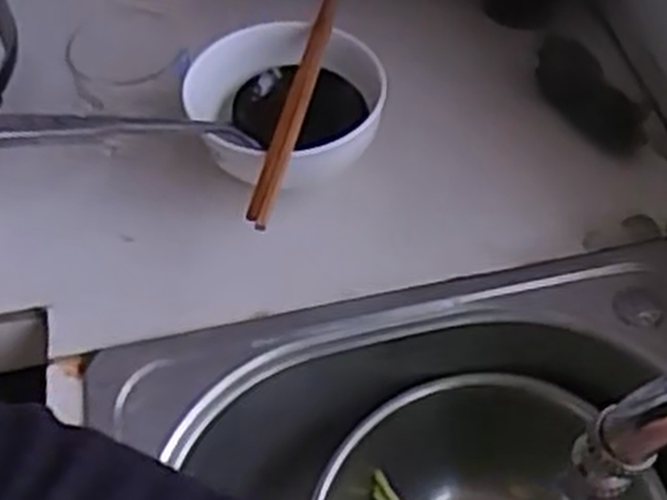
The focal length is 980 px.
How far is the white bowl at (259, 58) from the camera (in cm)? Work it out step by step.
Endpoints: (181, 99), (386, 99)
Physical size: about 14.8 cm
Apparent size = 386 - 181 = 205 px
Depth = focal length * physical size / apparent size = 980 * 14.8 / 205 = 70.8 cm
